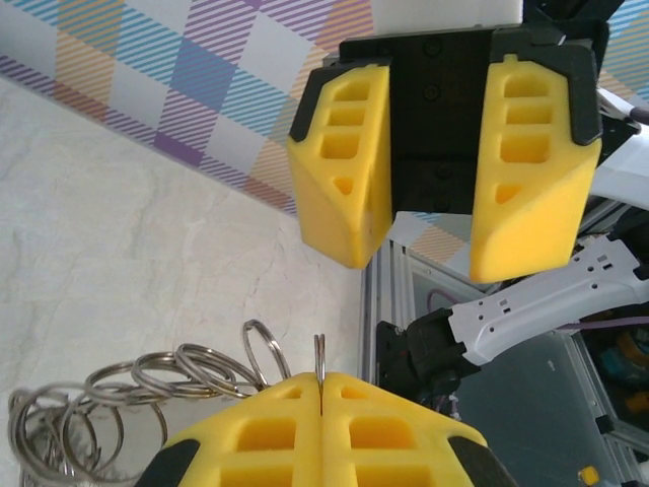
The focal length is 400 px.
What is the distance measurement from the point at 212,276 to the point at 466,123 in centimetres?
45.7

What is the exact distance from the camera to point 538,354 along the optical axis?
81.3 centimetres

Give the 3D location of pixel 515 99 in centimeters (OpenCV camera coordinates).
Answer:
(5.1, -3.7, 10.2)

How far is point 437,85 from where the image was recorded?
0.454 feet

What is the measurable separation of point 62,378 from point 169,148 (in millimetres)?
456

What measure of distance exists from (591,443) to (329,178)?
86.9 cm

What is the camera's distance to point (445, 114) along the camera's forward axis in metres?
0.14

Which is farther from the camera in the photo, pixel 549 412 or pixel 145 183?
pixel 549 412

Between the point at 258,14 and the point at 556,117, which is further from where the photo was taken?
the point at 258,14

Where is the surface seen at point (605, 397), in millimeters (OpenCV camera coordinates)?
(586, 311, 804)

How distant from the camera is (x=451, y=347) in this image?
46.5 centimetres

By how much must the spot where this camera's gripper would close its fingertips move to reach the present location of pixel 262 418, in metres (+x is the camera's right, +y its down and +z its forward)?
(-0.011, -0.004, -0.022)

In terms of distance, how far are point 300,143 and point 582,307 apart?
40.3 centimetres

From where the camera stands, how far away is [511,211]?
0.08 metres

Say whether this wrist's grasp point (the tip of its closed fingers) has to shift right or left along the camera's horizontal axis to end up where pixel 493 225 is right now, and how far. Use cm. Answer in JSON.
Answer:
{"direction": "right", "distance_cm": 3.5}

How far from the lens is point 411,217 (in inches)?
30.20

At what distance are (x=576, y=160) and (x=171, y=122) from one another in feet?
2.31

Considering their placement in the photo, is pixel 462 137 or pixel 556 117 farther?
pixel 462 137

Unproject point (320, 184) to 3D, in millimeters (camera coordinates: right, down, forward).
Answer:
(1, -15, 100)

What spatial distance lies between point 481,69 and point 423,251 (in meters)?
0.71

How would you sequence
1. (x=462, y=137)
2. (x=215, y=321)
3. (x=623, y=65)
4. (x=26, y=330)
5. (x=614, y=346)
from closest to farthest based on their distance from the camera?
(x=462, y=137) → (x=26, y=330) → (x=215, y=321) → (x=623, y=65) → (x=614, y=346)

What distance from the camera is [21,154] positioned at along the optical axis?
51.9 centimetres

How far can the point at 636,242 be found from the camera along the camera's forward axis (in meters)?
0.39

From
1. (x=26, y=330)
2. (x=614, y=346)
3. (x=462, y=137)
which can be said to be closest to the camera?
(x=462, y=137)

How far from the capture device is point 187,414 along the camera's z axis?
16.43 inches

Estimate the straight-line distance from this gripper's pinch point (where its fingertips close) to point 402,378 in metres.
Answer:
0.47

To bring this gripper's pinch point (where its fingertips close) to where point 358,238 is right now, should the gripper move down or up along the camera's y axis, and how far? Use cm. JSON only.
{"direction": "up", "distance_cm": 3.7}
